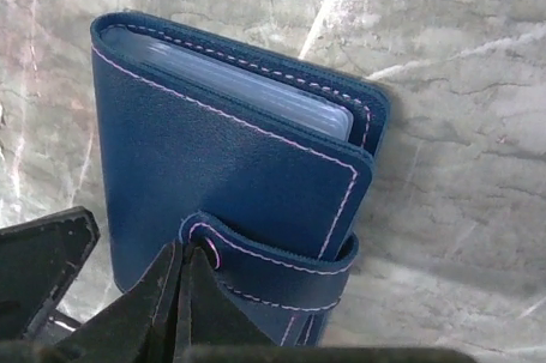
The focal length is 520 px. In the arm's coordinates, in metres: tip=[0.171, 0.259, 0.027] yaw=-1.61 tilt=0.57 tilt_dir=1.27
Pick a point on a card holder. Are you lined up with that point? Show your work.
Card holder: pixel (228, 180)
Where the gripper would land: (223, 211)
Offset right in the image ≈ 0.011 m
Offset up in the image ≈ 0.030 m
Image right, in the arm's axes = (cos(yaw), sin(yaw)) = (cos(-1.61), sin(-1.61)) = (-0.039, -0.999)
Image up, in the arm's axes = (-sin(yaw), cos(yaw)) = (0.999, -0.039)
Move = offset right × image right + offset up × image up = 0.011 × (-0.039, -0.999) + 0.030 × (0.999, -0.039) = (0.030, -0.012) m
New position = tip + move = (0.171, 0.259) + (0.030, -0.012) = (0.201, 0.247) m
Distance to move = √(0.030² + (-0.012)²) = 0.032 m
Lined up (within 0.02 m)? 0.032 ≥ 0.02, so no
